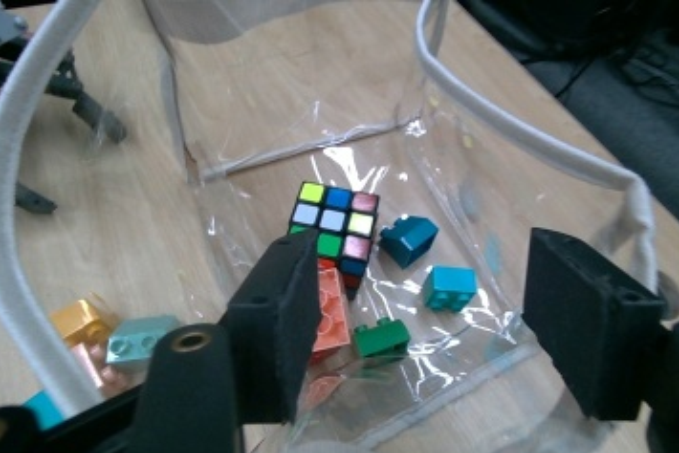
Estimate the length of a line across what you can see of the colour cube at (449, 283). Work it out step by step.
Actual size ≈ 3.1 cm
Edge pixels: (447, 308), (451, 268)
Size in pixels = √((451 − 447)² + (308 − 268)²) = 40 px
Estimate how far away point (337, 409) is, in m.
0.270
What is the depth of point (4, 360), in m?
0.257
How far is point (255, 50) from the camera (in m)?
0.439
